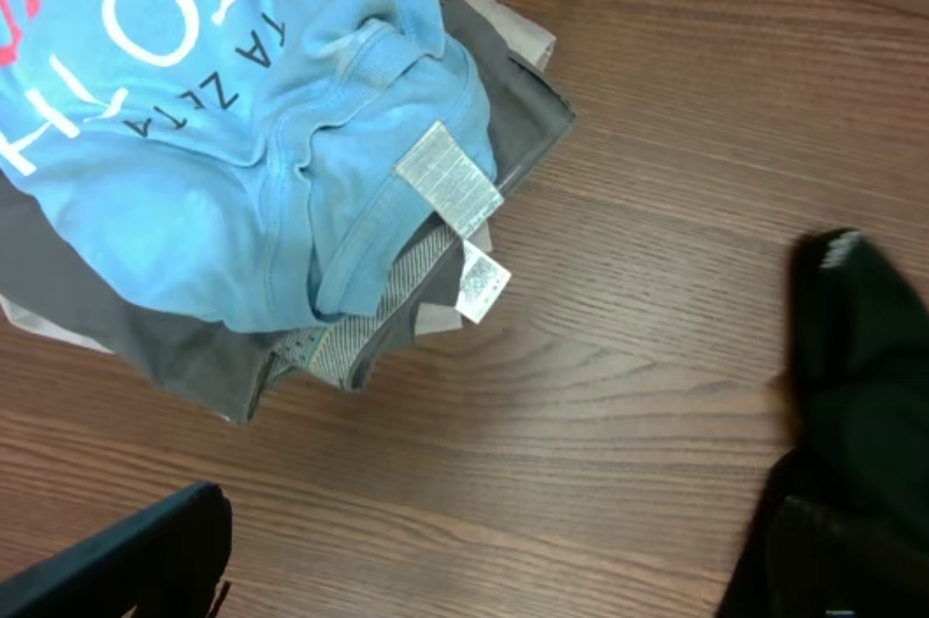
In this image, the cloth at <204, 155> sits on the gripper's left.
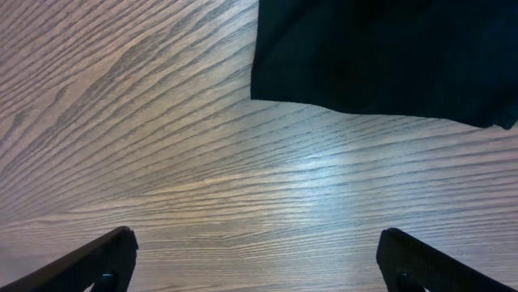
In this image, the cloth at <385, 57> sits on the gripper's right.
